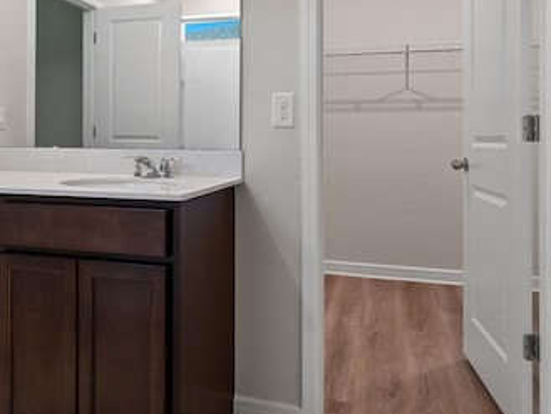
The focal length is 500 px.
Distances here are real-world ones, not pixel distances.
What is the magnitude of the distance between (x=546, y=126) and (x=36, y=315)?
5.22ft

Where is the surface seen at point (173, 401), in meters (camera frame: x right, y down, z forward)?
(-0.27, 0.50, 1.32)

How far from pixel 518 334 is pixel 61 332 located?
56.9 inches

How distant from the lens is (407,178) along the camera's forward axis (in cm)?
366

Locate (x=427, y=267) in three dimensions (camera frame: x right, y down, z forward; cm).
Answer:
(107, 42, 369)

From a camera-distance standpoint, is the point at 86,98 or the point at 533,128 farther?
the point at 86,98

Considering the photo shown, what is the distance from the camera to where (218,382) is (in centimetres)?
165

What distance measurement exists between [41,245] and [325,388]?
1.30m

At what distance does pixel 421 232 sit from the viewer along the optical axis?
3.67m

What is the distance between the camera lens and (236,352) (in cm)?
183

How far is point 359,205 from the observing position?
148 inches

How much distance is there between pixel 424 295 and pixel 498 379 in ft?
4.73

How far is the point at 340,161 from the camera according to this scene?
376cm

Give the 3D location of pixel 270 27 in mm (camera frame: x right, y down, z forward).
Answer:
(-20, -627, 1698)

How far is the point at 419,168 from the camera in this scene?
11.9 ft

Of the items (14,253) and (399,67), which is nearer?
(14,253)

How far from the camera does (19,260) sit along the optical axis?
1.39 m

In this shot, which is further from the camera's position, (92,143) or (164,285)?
(92,143)

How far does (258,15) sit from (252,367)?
4.07 feet

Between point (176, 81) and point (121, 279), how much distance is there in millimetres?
838

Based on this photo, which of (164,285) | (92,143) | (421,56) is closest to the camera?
(164,285)

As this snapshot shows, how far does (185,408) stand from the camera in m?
1.35

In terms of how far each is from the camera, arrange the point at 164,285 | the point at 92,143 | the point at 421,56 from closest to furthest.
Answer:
the point at 164,285
the point at 92,143
the point at 421,56
